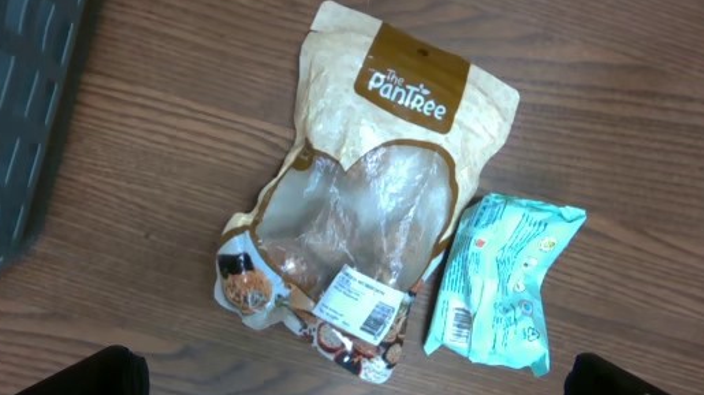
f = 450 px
**Question:** Tell me how far into the scene the spot at pixel (56, 308) sits, measured from the camera. In inches, please. Leave out the unit.
**Answer:** 11.5

**Question:** Quick sanity check: the spot at pixel (376, 15) more than 24 inches out from the camera? (Y/N)
**Answer:** N.

**Question:** What distance separates the spot at pixel (63, 272) from the camera in inches? Leave out the unit.
**Answer:** 11.5

